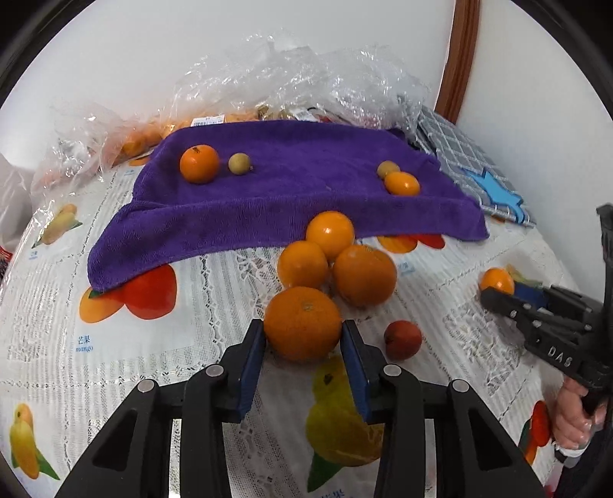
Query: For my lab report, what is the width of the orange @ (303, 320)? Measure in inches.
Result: My estimate is 1.5 in.
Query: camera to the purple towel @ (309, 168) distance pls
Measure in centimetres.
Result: It's roughly 25.2 cm from the lens.
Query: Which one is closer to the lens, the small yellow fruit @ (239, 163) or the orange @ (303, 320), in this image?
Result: Going with the orange.
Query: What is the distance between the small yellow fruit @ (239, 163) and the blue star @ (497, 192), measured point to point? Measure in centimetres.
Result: Straight line: 41.0 cm.
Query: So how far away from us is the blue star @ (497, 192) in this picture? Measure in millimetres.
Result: I'd say 291 mm.
